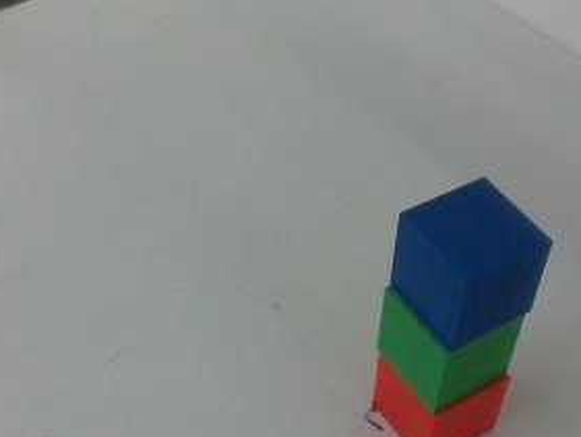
- the blue cube at x=472, y=255 → the spot at x=166, y=328 length: 22.6 centimeters
